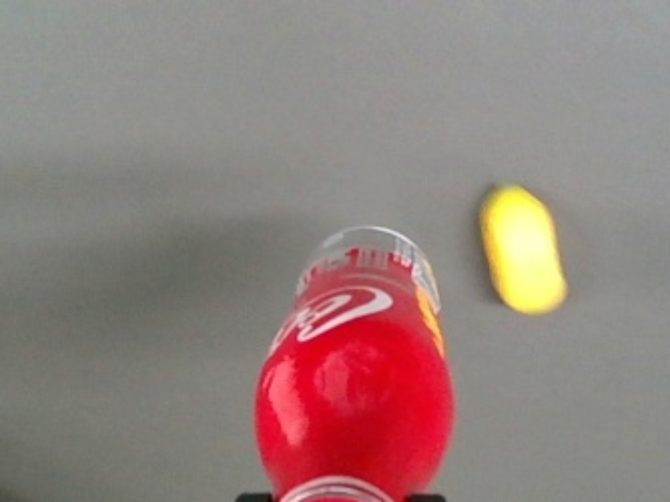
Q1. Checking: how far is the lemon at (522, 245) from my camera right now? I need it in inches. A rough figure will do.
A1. Approximately 20 in.

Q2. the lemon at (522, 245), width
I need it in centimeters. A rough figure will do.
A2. About 5 cm.

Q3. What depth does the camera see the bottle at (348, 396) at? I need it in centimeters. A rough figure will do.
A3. Approximately 17 cm.

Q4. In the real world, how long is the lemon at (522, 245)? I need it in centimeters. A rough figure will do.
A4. Estimated 9 cm.

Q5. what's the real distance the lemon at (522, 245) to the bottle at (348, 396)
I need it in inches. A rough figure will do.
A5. It comes to 14 in.

